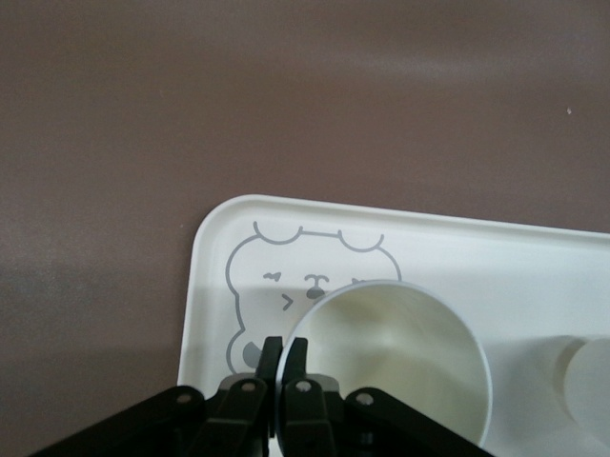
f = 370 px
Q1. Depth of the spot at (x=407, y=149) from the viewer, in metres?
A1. 0.236 metres

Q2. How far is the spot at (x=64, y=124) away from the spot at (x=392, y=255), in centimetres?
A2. 20.3 centimetres

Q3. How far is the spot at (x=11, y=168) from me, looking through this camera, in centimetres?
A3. 20.0 centimetres

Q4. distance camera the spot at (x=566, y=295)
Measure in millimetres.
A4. 237 millimetres

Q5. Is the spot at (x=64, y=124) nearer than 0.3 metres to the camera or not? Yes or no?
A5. Yes

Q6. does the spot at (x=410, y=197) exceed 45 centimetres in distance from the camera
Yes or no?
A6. No

